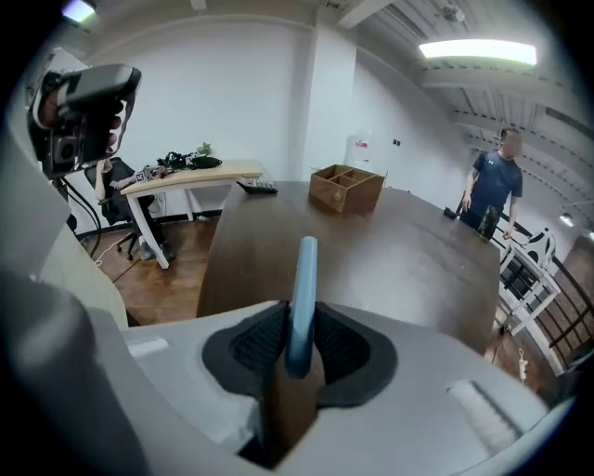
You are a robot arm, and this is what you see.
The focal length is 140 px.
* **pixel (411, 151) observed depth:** 210.2 cm
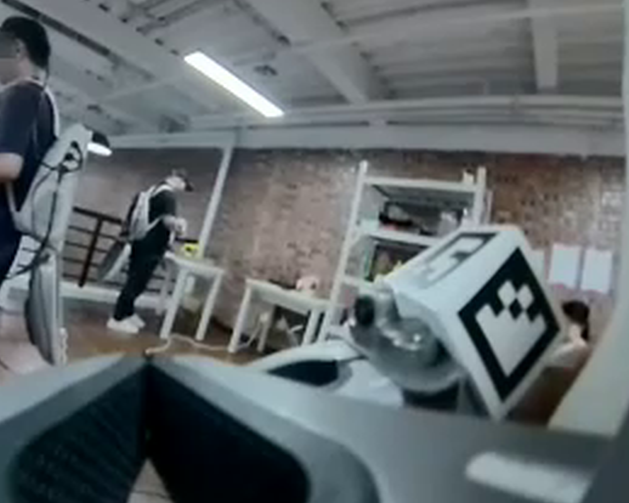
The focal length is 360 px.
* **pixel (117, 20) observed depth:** 283.6 cm
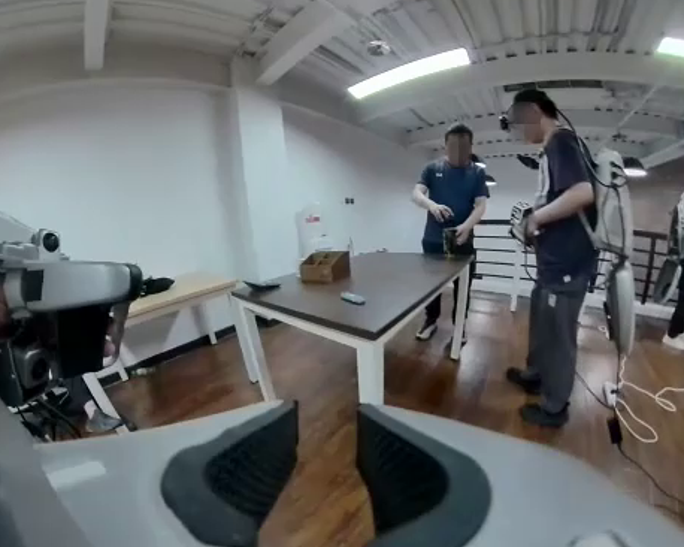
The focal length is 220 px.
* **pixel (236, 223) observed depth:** 219.3 cm
